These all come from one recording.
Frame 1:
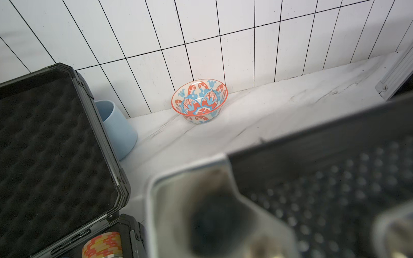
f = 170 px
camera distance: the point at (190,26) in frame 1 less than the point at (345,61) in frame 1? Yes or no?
Yes

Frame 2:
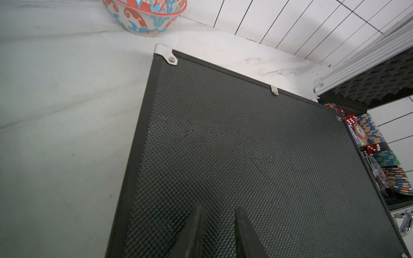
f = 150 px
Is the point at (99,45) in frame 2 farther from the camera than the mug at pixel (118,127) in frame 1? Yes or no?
No

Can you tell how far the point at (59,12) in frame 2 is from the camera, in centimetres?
About 18.4 cm

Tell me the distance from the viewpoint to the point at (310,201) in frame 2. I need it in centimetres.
About 14.1 cm

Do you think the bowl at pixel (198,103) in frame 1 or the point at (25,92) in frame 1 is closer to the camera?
The point at (25,92) in frame 1

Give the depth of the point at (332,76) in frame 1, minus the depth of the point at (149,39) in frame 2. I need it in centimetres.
17.4 cm

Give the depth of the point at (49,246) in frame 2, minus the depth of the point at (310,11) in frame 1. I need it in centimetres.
-26.4 cm

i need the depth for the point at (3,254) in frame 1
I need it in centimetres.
About 19.6 cm

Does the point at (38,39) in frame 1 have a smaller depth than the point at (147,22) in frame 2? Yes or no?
No

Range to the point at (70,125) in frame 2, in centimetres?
About 14.1 cm

